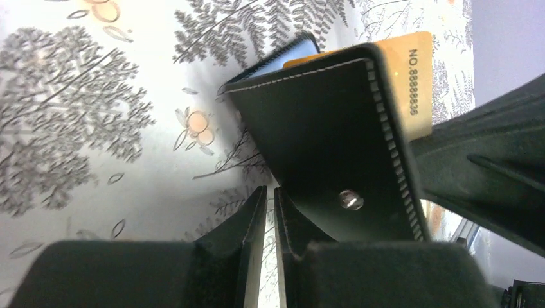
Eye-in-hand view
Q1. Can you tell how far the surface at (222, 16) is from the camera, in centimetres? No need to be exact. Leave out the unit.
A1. 13

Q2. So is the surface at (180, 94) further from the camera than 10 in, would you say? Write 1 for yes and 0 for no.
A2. 0

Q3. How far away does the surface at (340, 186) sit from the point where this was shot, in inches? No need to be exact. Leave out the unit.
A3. 4

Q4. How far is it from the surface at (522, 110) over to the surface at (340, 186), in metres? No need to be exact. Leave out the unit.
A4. 0.07

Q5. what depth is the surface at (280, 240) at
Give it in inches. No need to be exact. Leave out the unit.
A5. 3

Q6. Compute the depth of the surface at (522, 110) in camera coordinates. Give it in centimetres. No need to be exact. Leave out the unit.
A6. 10

